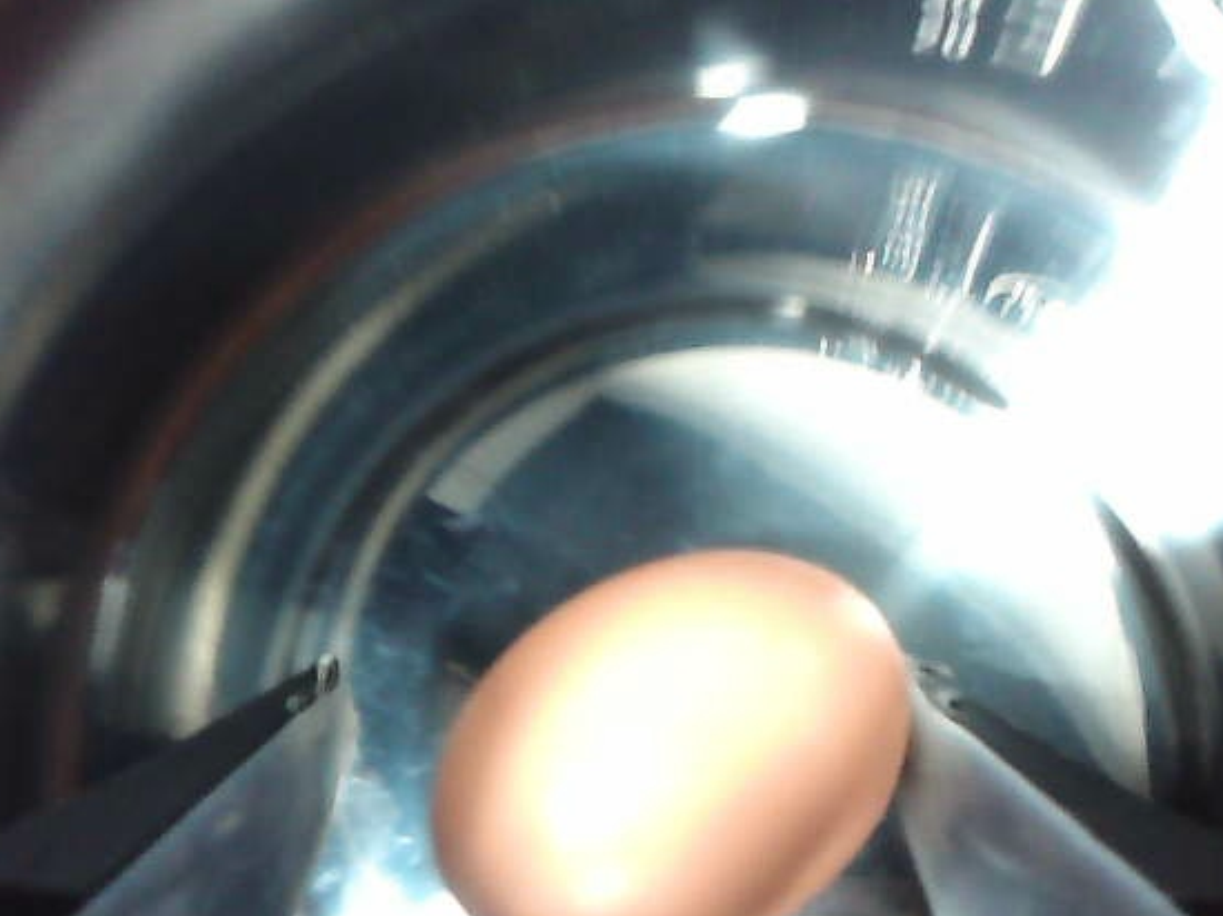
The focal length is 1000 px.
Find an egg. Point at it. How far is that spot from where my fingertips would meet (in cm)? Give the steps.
Where the fingertips would meet: pixel (619, 686), depth ≈ 13.4 cm
Egg: pixel (672, 752), depth ≈ 9.8 cm
Ahead = object depth - fingertip depth = 9.8 - 13.4 = -3.6 cm
Right of the fingertips ≈ 0.5 cm
Down from the fingertips ≈ -0.1 cm
Total distance = √(ahead² + right² + down²) = √((-3.6)² + 0.5² + (-0.1)²) = 3.6 cm
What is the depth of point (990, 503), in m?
0.17
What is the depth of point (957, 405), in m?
0.17
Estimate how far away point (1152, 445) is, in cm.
13.8
